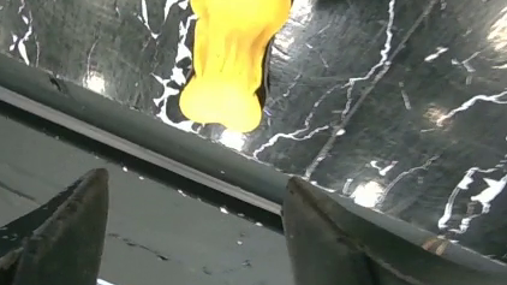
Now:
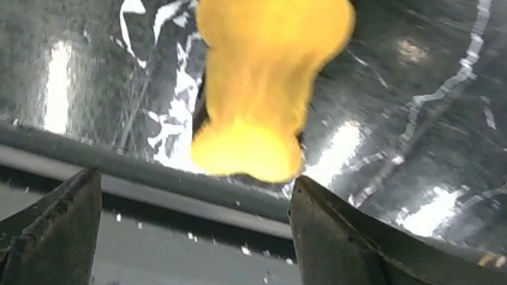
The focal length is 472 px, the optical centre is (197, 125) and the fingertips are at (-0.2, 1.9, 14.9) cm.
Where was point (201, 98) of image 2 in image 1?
[192, 62]
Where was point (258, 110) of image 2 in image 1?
[230, 70]
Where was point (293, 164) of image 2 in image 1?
[256, 119]
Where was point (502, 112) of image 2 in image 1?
[414, 96]
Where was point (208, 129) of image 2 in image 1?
[194, 83]
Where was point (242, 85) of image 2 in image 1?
[219, 49]
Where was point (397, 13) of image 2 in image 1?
[331, 10]
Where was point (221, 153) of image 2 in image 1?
[202, 104]
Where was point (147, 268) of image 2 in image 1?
[142, 221]
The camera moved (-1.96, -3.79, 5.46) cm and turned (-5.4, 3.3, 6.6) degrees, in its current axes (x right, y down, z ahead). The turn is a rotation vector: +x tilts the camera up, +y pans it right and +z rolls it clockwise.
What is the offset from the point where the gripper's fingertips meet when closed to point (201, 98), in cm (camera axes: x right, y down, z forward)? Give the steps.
In image 1: (192, 62)
Lens distortion: small
Corrected for the turn = (192, 62) rotated by (5.4, -3.3, -6.6) degrees = (155, 18)
Shift in y = 18 - 98 = -80 px
Pixels from centre = 18 - 125 = -107 px
Depth = (focal length · move down - pixels from centre · move ahead) / shift = (472 · (-3.79) - (-107) · 5.46) / (-80) = (-1788.88 - (-584.22)) / (-80) = -1204.66 / (-80) = 15.1 cm
Right of the camera = (x - centre x) · depth / focal length = (201 - 197) · 15.1 / 472 = 0.1 cm
Down from the camera = (y - centre y) · depth / focal length = (98 - 125) · 15.1 / 472 = -0.9 cm
Offset = (right, down, depth) - fingertips = (0.1, -0.9, 15.1) - (-0.2, 1.9, 14.9) = (0.3, -2.8, 0.2) cm
Between the fingers? no
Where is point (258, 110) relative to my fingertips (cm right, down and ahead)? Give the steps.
In image 1: (230, 70)
Lens distortion: small
Corrected for the turn = (230, 70) rotated by (5.4, -3.3, -6.6) degrees = (194, 23)
Shift in y = 23 - 110 = -87 px
Pixels from centre = 23 - 125 = -102 px
Depth = (focal length · move down - pixels from centre · move ahead) / shift = (472 · (-3.79) - (-102) · 5.46) / (-87) = (-1788.88 - (-556.92)) / (-87) = -1231.96 / (-87) = 14.2 cm
Right of the camera = (x - centre x) · depth / focal length = (258 - 197) · 14.2 / 472 = 1.8 cm
Down from the camera = (y - centre y) · depth / focal length = (110 - 125) · 14.2 / 472 = -0.5 cm
Offset = (right, down, depth) - fingertips = (1.8, -0.5, 14.2) - (-0.2, 1.9, 14.9) = (2.0, -2.4, -0.7) cm
Between the fingers? no
